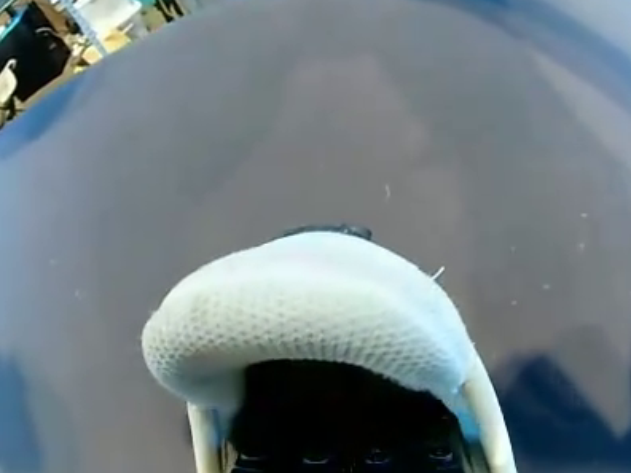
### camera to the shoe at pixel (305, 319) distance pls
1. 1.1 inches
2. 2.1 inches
2.

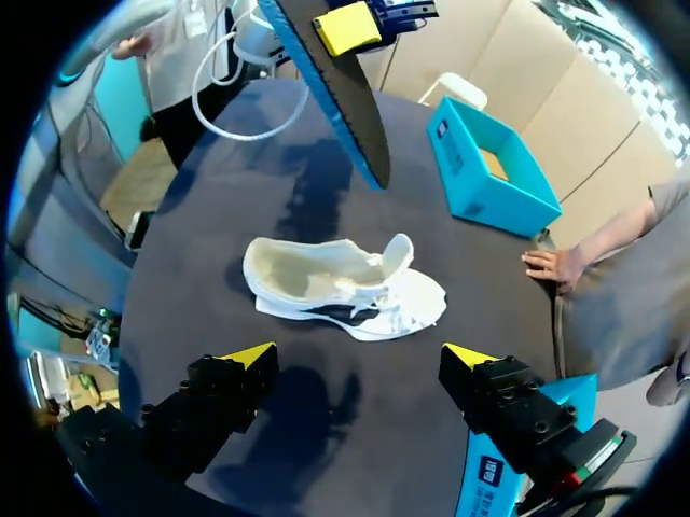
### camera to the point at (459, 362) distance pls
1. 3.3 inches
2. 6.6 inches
1.

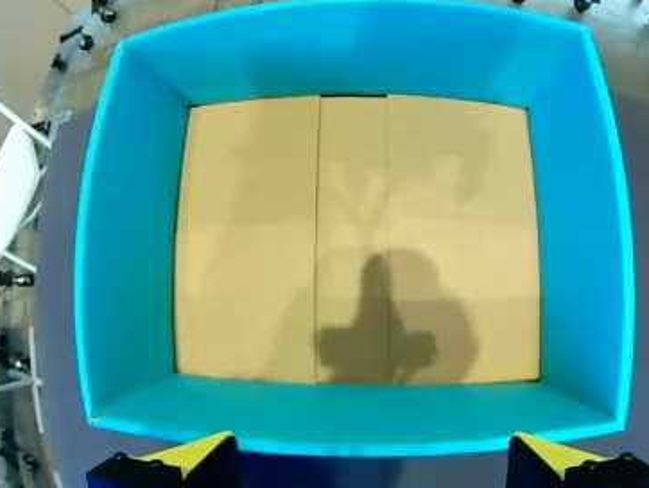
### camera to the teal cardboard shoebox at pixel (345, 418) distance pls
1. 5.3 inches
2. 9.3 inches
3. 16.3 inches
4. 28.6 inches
2.

